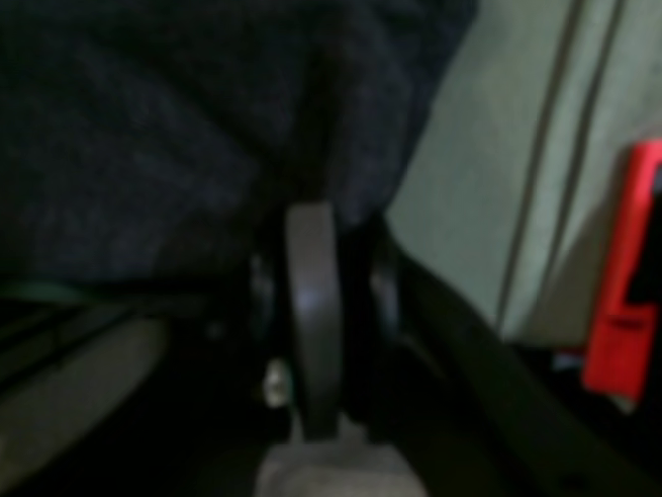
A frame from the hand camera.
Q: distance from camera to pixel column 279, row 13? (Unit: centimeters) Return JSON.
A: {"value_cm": 11.4}
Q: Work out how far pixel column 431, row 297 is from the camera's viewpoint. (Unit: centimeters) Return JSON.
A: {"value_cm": 9.0}
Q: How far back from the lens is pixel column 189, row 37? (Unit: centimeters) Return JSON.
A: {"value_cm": 11.8}
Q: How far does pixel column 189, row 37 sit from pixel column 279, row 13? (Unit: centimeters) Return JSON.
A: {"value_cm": 1.9}
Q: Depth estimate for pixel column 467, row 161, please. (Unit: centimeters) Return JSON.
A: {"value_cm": 12.2}
